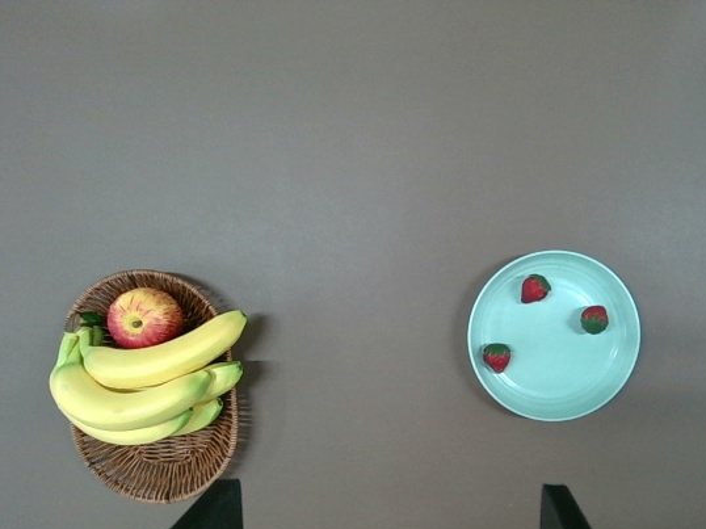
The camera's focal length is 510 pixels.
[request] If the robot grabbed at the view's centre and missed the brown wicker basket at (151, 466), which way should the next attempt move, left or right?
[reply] Left.
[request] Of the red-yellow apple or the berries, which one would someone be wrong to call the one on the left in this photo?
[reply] The berries.
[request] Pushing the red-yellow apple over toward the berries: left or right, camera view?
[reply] Right.
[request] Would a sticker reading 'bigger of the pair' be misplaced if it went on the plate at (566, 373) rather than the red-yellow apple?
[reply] No.
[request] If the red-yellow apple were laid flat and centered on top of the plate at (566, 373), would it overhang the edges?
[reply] No.
